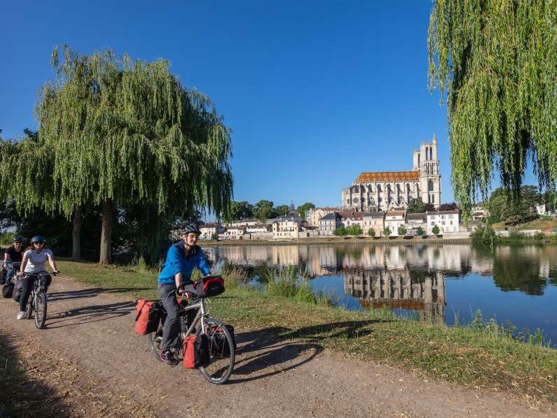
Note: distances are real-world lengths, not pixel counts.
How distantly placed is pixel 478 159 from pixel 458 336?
3.02 metres

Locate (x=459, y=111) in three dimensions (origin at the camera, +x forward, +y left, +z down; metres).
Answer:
(6.41, -3.14, -1.69)

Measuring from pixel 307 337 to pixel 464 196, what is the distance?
3.65 metres

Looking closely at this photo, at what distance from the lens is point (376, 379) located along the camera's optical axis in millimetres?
4489

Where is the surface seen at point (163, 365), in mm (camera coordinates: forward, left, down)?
(5174, 1525, 2105)

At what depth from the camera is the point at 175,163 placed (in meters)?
14.2

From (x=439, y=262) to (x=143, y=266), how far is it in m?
30.6

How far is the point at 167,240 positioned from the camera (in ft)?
78.7

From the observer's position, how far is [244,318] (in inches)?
299

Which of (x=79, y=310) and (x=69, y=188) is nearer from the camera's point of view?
(x=79, y=310)

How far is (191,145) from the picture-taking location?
1552 centimetres

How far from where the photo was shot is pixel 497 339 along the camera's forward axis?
619cm

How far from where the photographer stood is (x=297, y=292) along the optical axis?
1220 centimetres

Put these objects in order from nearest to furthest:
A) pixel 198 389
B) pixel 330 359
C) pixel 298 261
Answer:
pixel 198 389 → pixel 330 359 → pixel 298 261

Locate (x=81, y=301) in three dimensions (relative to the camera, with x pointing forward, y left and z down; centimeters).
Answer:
(978, 489, 232)

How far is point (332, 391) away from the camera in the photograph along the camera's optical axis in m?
4.21

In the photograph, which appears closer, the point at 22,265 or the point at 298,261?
the point at 22,265

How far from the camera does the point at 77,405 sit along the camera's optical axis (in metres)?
4.09

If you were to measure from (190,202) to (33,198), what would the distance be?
19.1ft

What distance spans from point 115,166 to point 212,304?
7595 mm

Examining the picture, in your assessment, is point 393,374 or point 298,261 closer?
point 393,374

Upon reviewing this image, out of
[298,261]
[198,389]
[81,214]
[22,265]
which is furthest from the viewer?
[298,261]

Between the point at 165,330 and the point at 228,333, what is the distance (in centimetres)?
94
